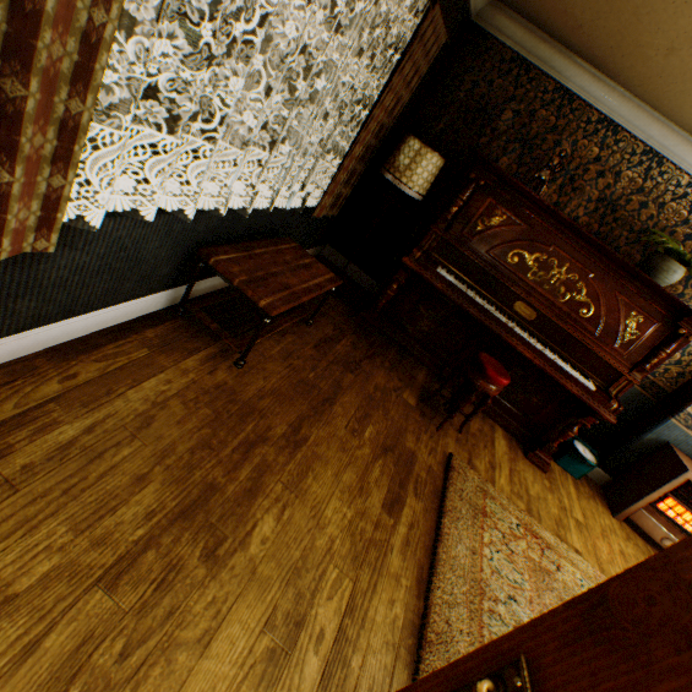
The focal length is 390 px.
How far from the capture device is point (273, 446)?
240 cm

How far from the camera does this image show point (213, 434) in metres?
2.22

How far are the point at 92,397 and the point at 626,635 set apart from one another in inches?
85.7

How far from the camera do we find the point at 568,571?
310cm

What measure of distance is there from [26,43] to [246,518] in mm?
1942

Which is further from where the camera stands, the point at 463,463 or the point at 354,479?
the point at 463,463

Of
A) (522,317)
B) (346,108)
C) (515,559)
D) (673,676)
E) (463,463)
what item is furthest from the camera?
(346,108)

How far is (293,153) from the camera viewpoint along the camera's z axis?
306 cm

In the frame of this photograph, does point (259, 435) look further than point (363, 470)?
No

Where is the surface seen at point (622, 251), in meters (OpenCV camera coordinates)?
(2.98, -1.02, 4.19)

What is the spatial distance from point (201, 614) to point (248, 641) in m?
0.22

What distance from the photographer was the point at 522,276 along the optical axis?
12.5 ft

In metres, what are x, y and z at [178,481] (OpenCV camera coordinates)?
(-0.81, 0.65, 1.91)

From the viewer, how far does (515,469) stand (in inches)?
153

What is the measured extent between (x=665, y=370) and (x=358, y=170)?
4078 millimetres

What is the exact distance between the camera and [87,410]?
1904mm

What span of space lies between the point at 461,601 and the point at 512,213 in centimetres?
320

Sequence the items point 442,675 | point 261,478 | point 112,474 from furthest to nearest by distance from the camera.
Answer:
point 261,478, point 112,474, point 442,675

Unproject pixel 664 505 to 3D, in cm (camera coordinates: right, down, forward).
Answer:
(342, 170, 430)

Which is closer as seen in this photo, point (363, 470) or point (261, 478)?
point (261, 478)

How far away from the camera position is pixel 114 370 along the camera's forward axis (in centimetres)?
215

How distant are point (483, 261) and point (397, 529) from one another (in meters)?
2.61

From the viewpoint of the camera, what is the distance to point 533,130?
4071mm
